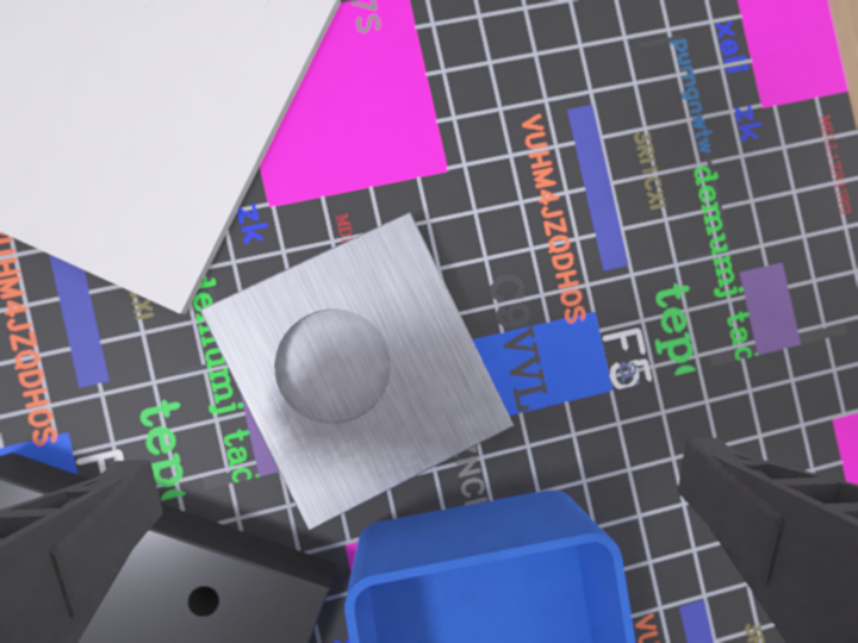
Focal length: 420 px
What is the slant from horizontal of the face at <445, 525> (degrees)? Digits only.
90

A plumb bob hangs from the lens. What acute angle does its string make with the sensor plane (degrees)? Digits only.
86

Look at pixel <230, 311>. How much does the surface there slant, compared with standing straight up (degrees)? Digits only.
90

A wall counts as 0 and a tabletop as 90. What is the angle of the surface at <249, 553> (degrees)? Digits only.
0

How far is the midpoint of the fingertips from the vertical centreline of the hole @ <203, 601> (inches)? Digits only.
3

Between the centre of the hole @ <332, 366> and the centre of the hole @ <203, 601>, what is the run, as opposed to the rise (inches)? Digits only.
3

